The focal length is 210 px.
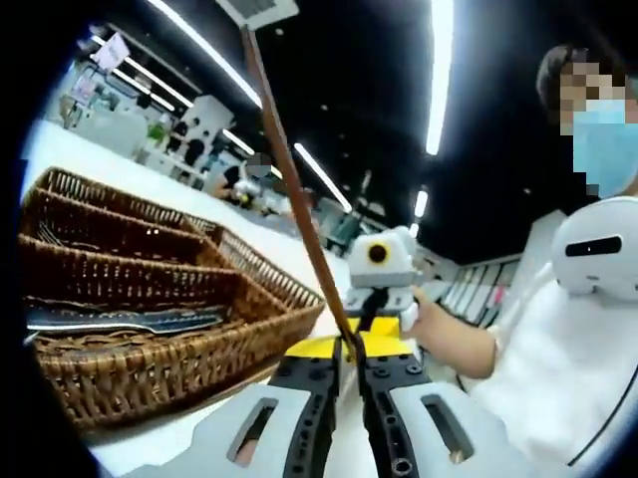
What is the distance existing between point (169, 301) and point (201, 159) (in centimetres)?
392.5

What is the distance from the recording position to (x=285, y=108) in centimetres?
313.0

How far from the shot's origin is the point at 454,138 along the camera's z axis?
2157mm

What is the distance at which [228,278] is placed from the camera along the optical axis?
194 millimetres

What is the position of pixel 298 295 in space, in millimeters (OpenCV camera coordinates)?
(-57, 70, 285)

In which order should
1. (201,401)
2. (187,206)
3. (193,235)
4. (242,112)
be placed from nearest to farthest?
(201,401) < (193,235) < (187,206) < (242,112)

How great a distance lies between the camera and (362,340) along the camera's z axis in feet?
0.335

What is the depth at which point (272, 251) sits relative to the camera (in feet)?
2.060

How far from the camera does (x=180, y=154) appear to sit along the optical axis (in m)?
2.513

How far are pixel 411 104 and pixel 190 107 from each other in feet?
11.757

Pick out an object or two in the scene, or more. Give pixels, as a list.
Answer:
- pale tag (111, 52)

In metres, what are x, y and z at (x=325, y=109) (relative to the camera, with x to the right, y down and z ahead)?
(-0.225, -2.158, 2.837)

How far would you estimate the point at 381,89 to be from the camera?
2.046 meters

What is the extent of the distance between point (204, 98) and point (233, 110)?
69.7cm

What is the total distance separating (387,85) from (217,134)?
10.011ft

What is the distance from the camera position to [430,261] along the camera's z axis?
5062mm

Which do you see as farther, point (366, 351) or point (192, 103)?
point (192, 103)

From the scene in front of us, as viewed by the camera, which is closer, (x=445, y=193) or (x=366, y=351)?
(x=366, y=351)
